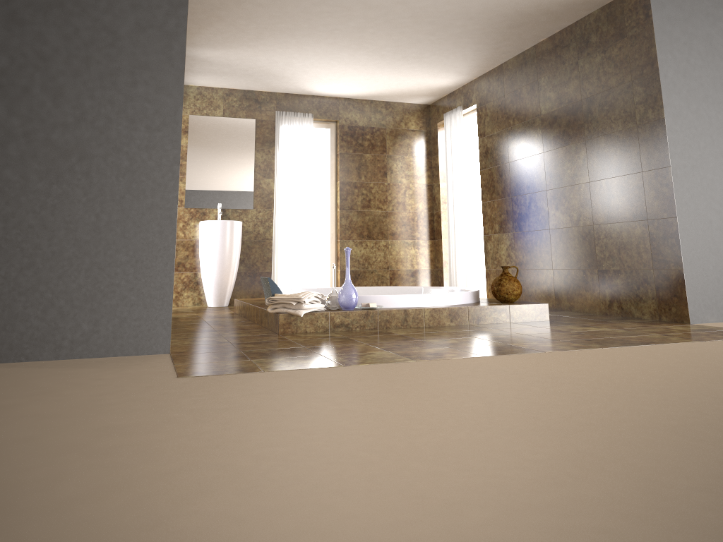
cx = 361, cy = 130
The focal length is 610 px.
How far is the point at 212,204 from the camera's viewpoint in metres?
6.94

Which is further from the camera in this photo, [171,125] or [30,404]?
[171,125]

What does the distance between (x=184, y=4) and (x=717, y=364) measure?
10.1 feet

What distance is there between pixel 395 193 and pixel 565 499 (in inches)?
261

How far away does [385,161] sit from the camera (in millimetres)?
7769

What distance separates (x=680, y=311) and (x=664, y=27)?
206 centimetres

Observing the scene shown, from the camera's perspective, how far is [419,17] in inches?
207

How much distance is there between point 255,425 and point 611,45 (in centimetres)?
432

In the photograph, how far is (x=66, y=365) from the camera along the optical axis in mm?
2698

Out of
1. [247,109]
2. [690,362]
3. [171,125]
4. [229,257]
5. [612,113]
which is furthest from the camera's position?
[247,109]

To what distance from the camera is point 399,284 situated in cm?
749

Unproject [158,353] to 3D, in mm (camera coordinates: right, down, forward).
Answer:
(-996, 1092, 2993)

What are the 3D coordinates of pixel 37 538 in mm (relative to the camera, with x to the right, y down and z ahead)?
(-512, 644, 963)

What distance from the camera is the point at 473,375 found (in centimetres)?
232

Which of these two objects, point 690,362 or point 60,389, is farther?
point 690,362

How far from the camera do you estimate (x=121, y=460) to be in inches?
53.1

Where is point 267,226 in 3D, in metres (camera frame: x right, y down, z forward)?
(-1.10, 1.11, 7.10)

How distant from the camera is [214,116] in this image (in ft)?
23.5

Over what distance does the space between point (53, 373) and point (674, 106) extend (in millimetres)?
4219

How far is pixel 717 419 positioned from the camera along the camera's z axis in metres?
1.63

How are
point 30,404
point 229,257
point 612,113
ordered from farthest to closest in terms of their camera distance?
point 229,257 > point 612,113 > point 30,404

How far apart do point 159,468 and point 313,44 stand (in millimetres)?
4837

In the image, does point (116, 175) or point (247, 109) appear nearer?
point (116, 175)
